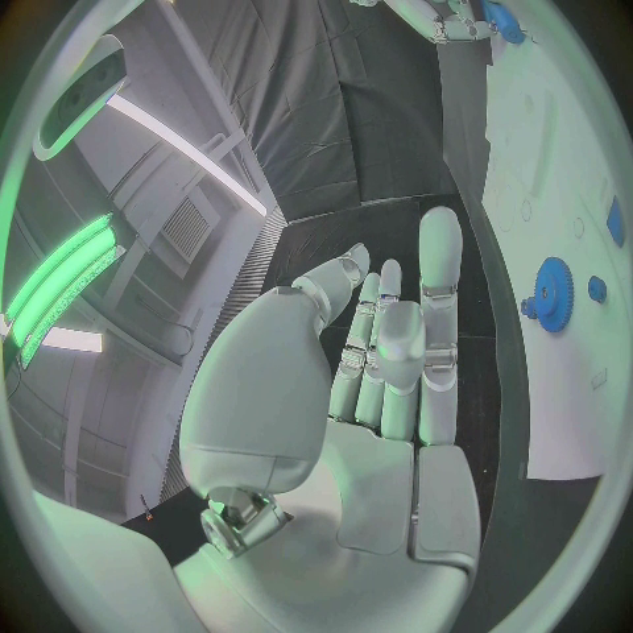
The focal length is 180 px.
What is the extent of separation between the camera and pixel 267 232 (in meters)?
1.642

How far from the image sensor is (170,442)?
1.072 metres

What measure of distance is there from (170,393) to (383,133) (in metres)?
2.198

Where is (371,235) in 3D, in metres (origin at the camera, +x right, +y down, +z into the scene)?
(0.317, -0.406, 1.030)

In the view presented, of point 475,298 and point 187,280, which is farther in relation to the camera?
point 187,280

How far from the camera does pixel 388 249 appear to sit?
0.933 metres

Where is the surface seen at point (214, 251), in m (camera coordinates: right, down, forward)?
(-1.143, -0.577, 1.693)

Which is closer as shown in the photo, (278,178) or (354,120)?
(354,120)

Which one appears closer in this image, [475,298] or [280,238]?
[475,298]

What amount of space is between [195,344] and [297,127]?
1.605 meters

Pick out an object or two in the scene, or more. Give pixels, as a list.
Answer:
- blue gear [553, 292]

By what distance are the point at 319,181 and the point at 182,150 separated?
1.093 metres

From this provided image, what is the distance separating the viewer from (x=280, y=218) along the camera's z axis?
164.4 cm

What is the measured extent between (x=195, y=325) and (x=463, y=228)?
212.2 centimetres

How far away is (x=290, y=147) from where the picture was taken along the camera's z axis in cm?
98.4

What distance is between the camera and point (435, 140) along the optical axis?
69.6 cm

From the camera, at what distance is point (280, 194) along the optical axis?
51.09 inches

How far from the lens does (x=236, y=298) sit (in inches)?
55.07
